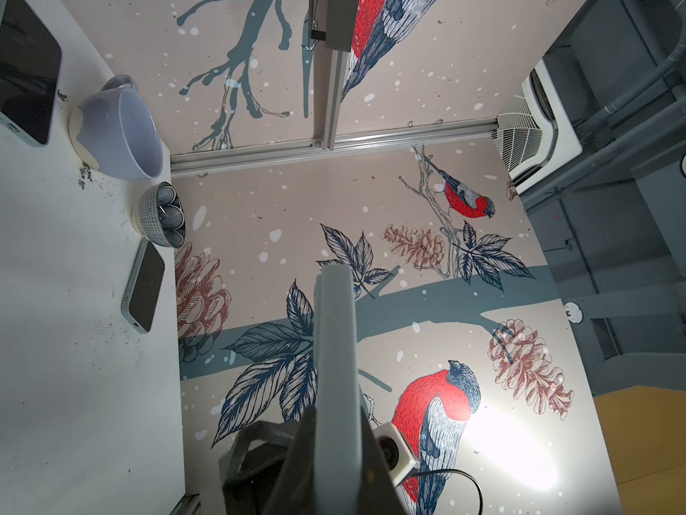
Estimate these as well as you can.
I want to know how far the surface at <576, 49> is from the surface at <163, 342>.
112.1 in
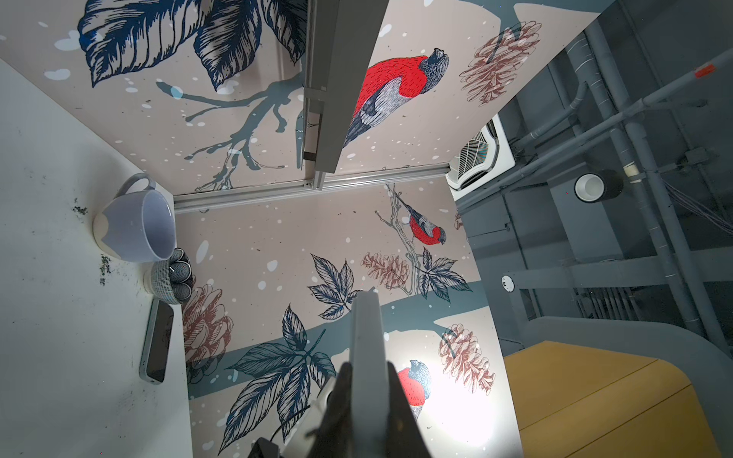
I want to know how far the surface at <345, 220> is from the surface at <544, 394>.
51.4 in
